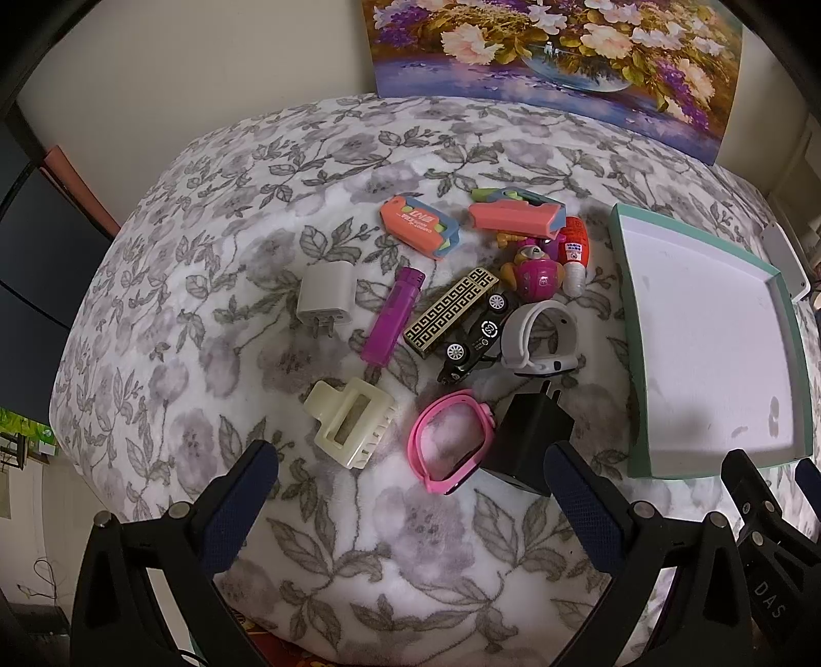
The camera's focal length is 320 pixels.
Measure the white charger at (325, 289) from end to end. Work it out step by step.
Actual span ≈ 5.4 cm
Opposite edges: (323, 331), (328, 262)
Span in the image = √((328 − 323)² + (331 − 262)²) = 69 px
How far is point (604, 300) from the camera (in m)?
0.219
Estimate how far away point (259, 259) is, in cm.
28.0
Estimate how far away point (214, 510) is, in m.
0.063
